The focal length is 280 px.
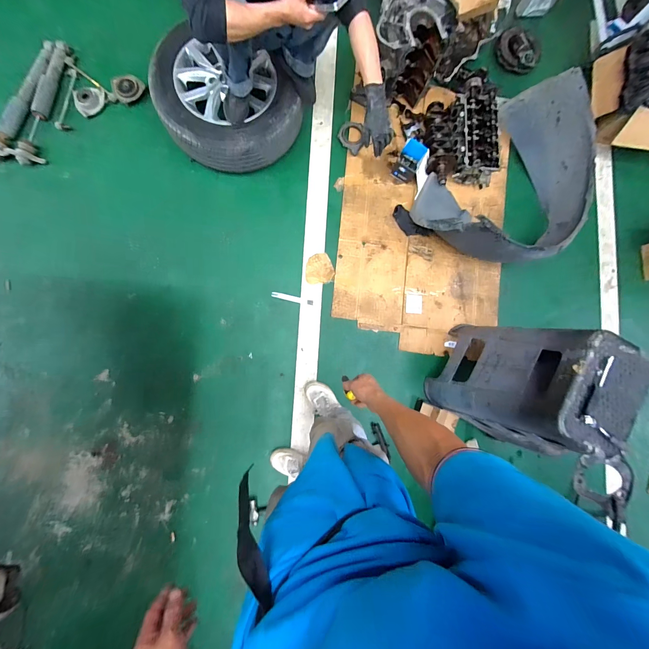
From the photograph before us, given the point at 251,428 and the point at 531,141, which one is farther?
the point at 531,141

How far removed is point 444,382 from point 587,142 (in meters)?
1.382

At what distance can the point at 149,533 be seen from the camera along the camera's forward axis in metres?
1.266

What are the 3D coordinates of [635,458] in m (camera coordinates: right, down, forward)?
(1.498, 0.647, 1.343)

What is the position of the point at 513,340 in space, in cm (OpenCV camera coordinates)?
(63.9, 5.6, 94.6)

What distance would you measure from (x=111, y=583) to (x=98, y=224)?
5.482 ft

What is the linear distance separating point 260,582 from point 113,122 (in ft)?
6.158

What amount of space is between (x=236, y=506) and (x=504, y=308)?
5.795 feet

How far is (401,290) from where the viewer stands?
1.356 metres

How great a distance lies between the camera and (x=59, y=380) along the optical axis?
1.256 m

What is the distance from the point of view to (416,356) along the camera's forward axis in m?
1.334

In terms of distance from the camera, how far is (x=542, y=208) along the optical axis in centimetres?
146.0

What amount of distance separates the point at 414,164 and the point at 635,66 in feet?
3.959

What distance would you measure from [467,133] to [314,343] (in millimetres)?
1309

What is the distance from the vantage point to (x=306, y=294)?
1.341 meters

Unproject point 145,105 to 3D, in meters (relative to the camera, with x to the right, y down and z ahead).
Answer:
(-0.878, -1.071, 1.367)

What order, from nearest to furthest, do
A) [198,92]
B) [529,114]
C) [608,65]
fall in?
1. [198,92]
2. [529,114]
3. [608,65]

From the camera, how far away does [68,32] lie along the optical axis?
1.371 m

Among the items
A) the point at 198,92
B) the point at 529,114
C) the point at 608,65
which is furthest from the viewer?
the point at 608,65

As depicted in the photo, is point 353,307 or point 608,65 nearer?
point 353,307

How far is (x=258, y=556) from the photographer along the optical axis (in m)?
0.341

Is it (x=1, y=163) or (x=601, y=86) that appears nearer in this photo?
(x=1, y=163)

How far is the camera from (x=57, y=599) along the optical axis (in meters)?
1.244
